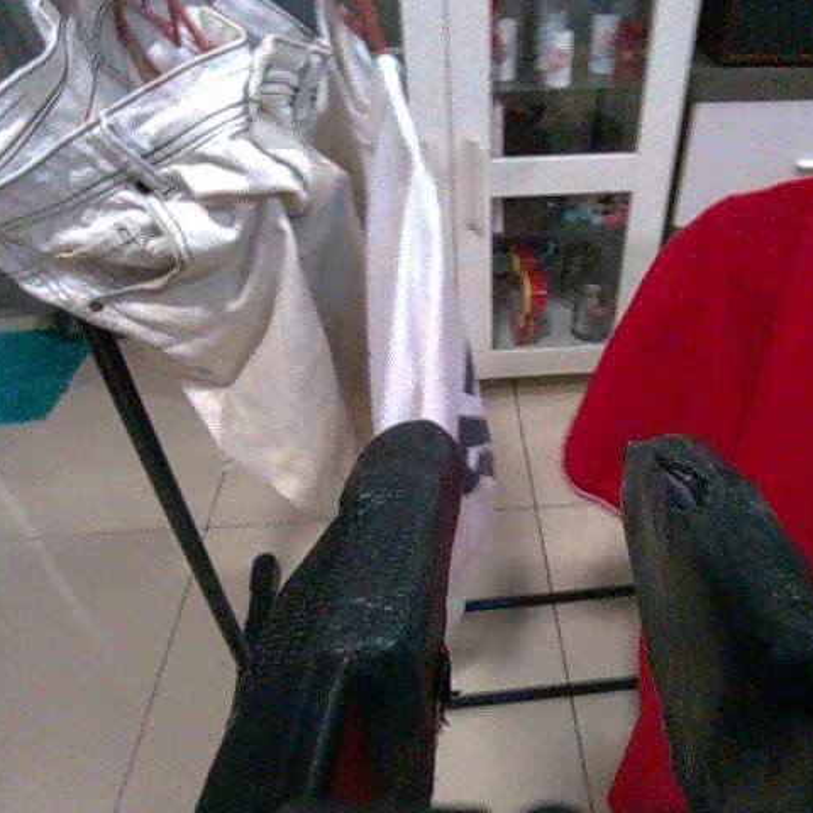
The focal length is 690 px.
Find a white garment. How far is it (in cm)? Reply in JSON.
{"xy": [168, 210], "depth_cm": 36.5}
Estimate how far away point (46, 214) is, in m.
0.370
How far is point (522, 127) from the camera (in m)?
1.040
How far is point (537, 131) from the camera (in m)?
1.045
